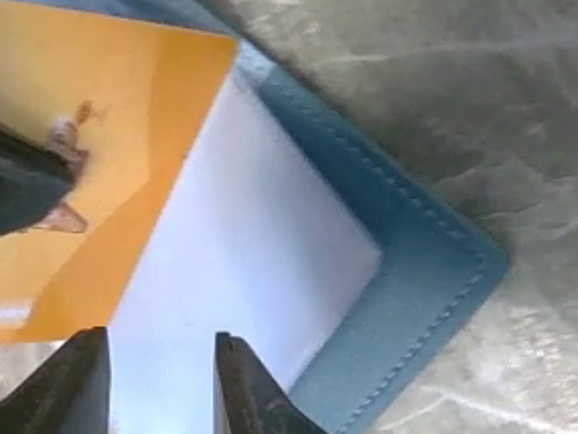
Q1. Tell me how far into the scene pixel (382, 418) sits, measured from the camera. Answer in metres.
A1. 0.183 m

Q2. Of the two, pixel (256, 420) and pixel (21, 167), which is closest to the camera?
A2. pixel (256, 420)

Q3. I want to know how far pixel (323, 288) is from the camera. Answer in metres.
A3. 0.181 m

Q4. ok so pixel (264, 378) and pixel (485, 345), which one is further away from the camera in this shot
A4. pixel (485, 345)

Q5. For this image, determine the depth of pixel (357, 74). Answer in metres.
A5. 0.165 m

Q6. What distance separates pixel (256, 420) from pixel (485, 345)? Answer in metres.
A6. 0.076 m

